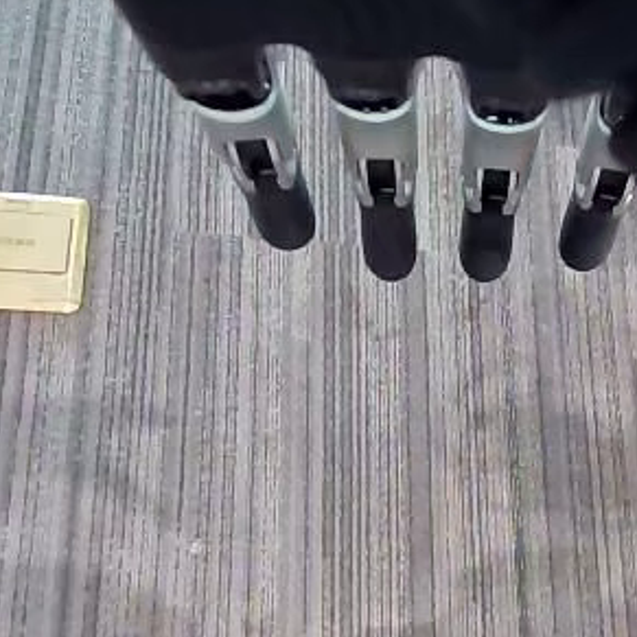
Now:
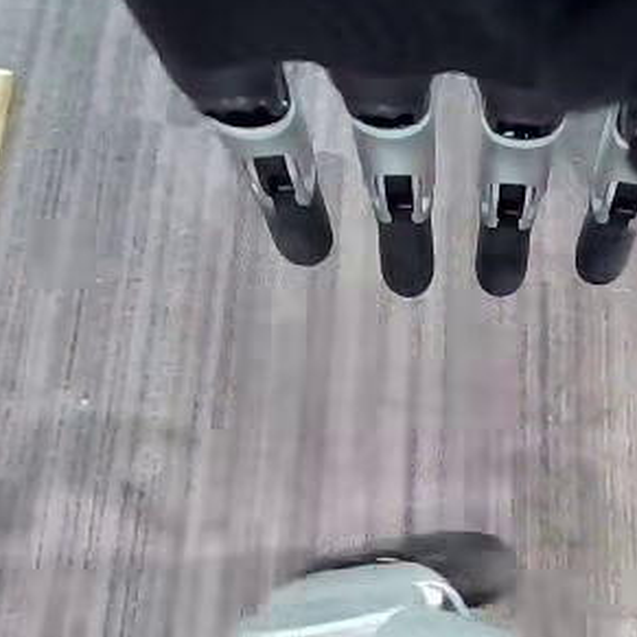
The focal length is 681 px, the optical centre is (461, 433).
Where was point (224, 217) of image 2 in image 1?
[313, 330]
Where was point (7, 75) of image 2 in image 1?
[82, 204]
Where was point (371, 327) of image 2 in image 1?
[470, 432]
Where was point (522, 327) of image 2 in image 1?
[617, 416]
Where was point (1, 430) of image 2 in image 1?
[116, 580]
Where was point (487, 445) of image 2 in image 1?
[597, 544]
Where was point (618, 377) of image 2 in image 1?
out of view
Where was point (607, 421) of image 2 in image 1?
out of view
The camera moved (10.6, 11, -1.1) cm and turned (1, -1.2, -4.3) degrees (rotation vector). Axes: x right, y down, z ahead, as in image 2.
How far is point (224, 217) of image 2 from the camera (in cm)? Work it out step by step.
Same point in image 1: (313, 330)
Lens distortion: small
Corrected for the turn = (313, 330) rotated by (-1, 1.2, 4.3) degrees = (336, 332)
Shift in y = 332 - 217 = 115 px
Pixels from centre = 332 - 433 = -101 px
Depth = (focal length * move down - pixels from centre * move ahead) / shift = (681 * 11 - (-101) * (-1.1)) / 115 = (7491 - 111.1) / 115 = 7379.9 / 115 = 64.2 cm
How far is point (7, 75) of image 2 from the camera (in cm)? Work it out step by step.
Same point in image 1: (82, 204)
Lens distortion: small
Corrected for the turn = (82, 204) rotated by (-1, 1.2, 4.3) degrees = (120, 193)
Shift in y = 193 - 75 = 118 px
Pixels from centre = 193 - 433 = -240 px
Depth = (focal length * move down - pixels from centre * move ahead) / shift = (681 * 11 - (-240) * (-1.1)) / 118 = (7491 - 264) / 118 = 7227 / 118 = 61.2 cm
